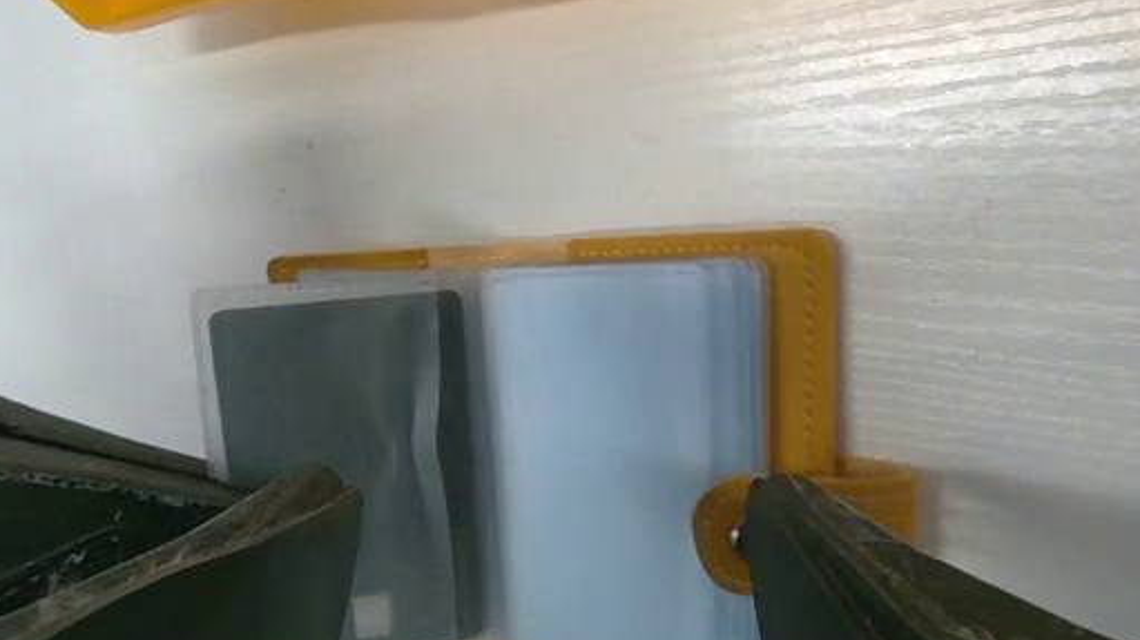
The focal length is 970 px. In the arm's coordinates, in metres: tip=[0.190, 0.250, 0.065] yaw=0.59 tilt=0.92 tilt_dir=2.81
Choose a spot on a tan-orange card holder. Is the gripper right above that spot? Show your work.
Tan-orange card holder: pixel (797, 253)
Spot straight below the gripper: (705, 436)
Gap right in the image ≈ 0.013 m
Gap up in the image ≈ 0.036 m
Image right, in the arm's axes = (cos(yaw), sin(yaw)) = (cos(0.59), sin(0.59)) = (0.831, 0.556)
Image up, in the arm's axes = (-sin(yaw), cos(yaw)) = (-0.556, 0.831)
Move = gap right · image right + gap up · image up = 0.013 · (0.831, 0.556) + 0.036 · (-0.556, 0.831) = (-0.009, 0.037) m
Goal = tip + move = (0.190, 0.250) + (-0.009, 0.037) = (0.181, 0.287) m
Length of the move = √((-0.009)² + 0.037²) = 0.038 m
Lined up (within 0.02 m)? 0.038 ≥ 0.02, so no
